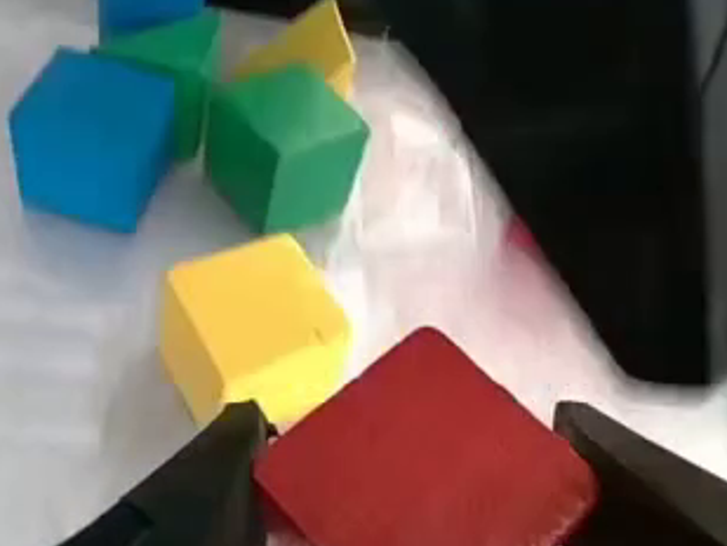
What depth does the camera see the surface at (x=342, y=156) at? About 7.7 inches
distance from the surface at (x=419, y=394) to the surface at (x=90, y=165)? About 4.4 inches
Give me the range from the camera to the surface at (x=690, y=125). About 2.9 inches
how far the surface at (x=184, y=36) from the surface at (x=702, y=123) About 6.2 inches
